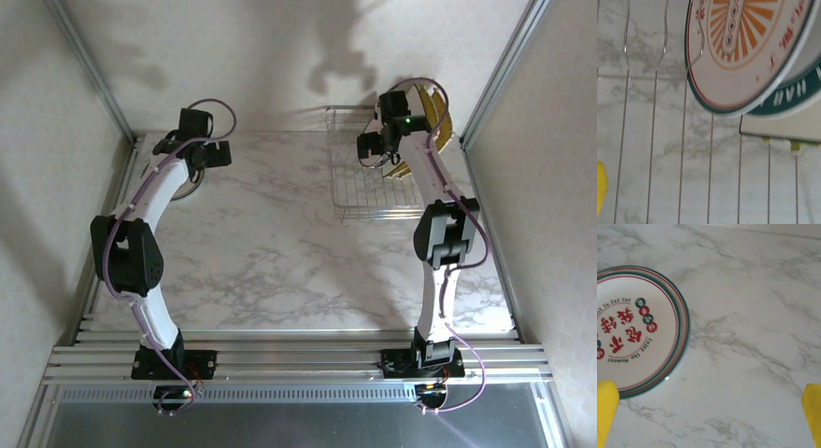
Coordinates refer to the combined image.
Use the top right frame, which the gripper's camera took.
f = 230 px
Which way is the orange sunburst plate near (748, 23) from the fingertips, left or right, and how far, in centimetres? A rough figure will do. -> It comes to 2 centimetres right.
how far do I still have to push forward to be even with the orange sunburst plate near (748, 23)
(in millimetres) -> That'd be 110 millimetres.
